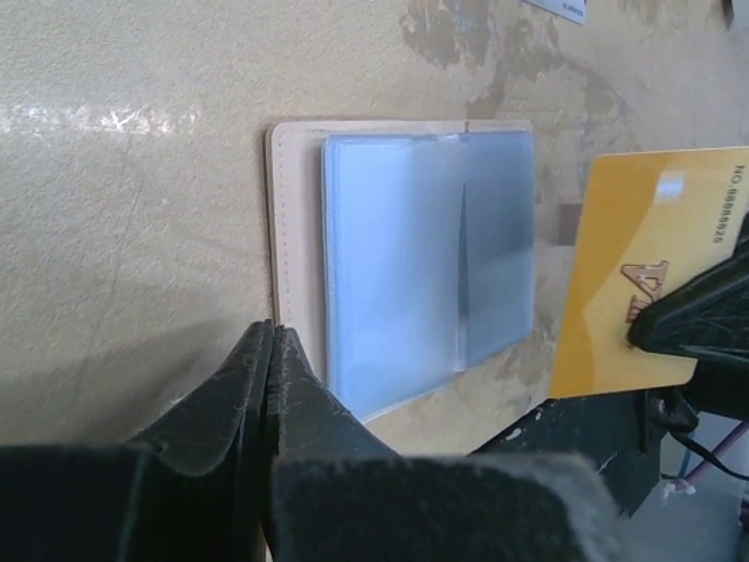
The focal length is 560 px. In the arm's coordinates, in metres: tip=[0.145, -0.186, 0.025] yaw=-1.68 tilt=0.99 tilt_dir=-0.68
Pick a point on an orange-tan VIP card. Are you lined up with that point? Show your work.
Orange-tan VIP card: pixel (661, 214)
Spot straight below the gripper: (237, 325)
Error right in the image ≈ 0.098 m
Error up in the image ≈ 0.033 m
Image right, in the arm's axes = (cos(yaw), sin(yaw)) = (cos(-1.68), sin(-1.68)) = (-0.109, -0.994)
Image up, in the arm's axes = (-sin(yaw), cos(yaw)) = (0.994, -0.109)
Move = error right · image right + error up · image up = 0.098 · (-0.109, -0.994) + 0.033 · (0.994, -0.109) = (0.022, -0.101) m
New position = tip + move = (0.145, -0.186) + (0.022, -0.101) = (0.167, -0.287) m
Distance to move = √(0.022² + (-0.101)²) = 0.103 m
Lined up (within 0.02 m)? 0.103 ≥ 0.02, so no
